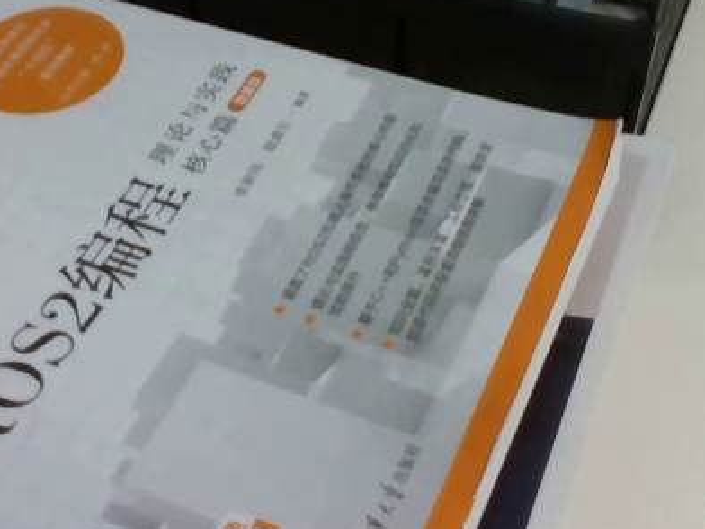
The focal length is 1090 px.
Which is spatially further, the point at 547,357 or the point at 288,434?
the point at 547,357

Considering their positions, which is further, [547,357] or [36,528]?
[547,357]

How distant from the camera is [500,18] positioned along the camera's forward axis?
356mm

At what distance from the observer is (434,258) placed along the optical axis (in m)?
0.296

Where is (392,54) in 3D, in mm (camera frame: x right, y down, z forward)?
(14, -74, 385)

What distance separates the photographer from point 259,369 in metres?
0.274

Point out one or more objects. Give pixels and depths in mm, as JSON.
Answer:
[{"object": "stand", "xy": [324, 9], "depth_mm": 381}]

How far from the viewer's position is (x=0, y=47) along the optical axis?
0.352 metres

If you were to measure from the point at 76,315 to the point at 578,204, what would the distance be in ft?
0.459

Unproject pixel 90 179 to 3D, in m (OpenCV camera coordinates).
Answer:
(-0.075, -0.025, 0.316)

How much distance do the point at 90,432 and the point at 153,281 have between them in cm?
4.7

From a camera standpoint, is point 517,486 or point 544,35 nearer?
point 517,486

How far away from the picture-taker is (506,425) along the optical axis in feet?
0.872

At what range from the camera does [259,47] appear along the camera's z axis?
34.9 cm

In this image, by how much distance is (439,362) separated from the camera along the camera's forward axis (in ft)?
0.901

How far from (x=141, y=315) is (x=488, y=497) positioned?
0.100 meters

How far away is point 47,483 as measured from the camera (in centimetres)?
25.5
